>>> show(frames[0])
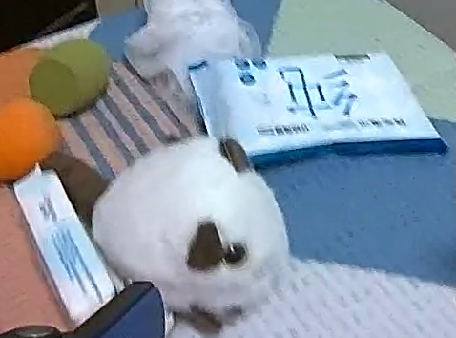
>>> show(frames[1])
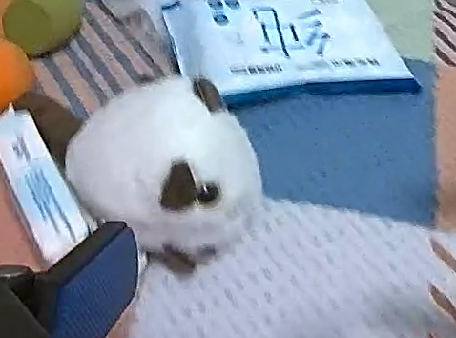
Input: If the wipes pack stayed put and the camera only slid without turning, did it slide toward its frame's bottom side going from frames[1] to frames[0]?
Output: no
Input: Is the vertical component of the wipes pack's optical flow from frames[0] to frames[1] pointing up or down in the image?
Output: up
